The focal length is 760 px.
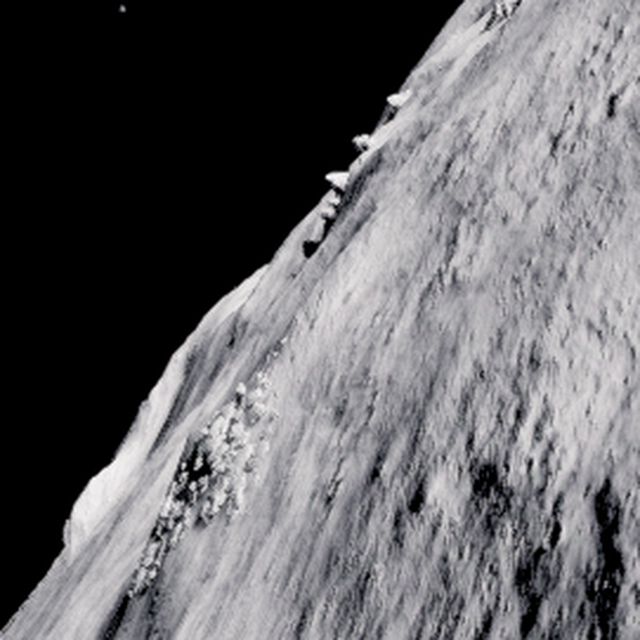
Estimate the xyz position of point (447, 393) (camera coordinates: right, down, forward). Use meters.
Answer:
(4.10, 2.13, 26.31)

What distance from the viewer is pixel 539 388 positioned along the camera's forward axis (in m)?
21.5

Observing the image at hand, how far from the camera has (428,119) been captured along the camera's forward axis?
215ft

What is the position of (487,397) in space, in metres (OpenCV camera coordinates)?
(4.85, 2.03, 23.72)

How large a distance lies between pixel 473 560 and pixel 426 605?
1.69 metres

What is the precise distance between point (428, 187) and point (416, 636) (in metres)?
28.8

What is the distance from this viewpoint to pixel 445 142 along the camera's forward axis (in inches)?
1930

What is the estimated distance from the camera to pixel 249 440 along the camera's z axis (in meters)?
42.3

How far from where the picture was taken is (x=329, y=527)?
28367 mm

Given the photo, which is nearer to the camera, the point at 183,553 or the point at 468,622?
the point at 468,622

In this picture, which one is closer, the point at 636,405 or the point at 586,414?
the point at 636,405

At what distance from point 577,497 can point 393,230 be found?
91.1ft

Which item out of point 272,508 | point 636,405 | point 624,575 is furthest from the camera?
point 272,508

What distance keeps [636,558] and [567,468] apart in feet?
12.4

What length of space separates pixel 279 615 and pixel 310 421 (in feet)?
34.4

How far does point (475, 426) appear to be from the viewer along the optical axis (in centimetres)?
2336

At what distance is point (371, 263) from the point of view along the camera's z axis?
42.9 meters

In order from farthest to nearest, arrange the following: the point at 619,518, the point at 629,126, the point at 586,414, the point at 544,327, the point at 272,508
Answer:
the point at 272,508
the point at 629,126
the point at 544,327
the point at 586,414
the point at 619,518

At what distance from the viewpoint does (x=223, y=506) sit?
40651 millimetres

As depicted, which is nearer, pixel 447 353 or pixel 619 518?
pixel 619 518

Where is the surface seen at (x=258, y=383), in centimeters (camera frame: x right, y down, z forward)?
(-374, 337, 4600)

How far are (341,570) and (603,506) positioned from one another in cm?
1104

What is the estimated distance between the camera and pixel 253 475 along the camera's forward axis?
128 ft
